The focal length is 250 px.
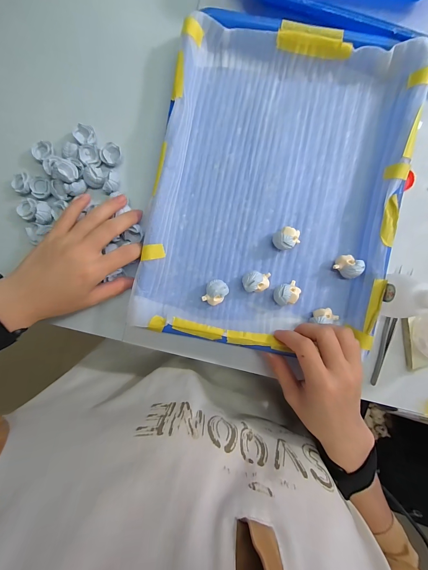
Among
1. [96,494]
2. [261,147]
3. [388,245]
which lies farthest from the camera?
[261,147]

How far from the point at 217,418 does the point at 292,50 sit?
1.273ft

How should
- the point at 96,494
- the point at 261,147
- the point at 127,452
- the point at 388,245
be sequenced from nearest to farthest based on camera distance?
the point at 96,494 → the point at 127,452 → the point at 388,245 → the point at 261,147

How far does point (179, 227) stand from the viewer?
291 mm

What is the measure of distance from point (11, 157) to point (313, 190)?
0.39 meters

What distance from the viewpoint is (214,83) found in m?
0.29

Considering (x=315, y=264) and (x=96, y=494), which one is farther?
(x=315, y=264)

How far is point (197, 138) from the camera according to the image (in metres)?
0.29

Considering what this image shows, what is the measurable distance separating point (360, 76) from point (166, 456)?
418 mm

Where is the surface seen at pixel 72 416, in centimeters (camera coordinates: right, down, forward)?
(-14.6, 13.5, 26.2)

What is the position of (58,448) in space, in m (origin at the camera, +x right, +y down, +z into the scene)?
(-0.134, 0.140, 0.219)

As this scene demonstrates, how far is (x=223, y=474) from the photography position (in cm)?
20.0

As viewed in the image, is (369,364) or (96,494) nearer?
(96,494)

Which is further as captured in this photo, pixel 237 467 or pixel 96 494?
pixel 237 467

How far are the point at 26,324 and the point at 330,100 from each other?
391 mm

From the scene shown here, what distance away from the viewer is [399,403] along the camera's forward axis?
292 mm

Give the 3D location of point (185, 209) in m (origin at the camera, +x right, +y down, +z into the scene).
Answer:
(-0.032, -0.086, 0.290)

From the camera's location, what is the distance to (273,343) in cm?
26.6

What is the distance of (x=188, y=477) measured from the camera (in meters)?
0.19

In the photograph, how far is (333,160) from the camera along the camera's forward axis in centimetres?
28.4

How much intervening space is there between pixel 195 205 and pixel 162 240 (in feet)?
0.18

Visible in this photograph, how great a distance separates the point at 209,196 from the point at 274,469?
276 millimetres

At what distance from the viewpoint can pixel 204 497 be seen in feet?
0.59
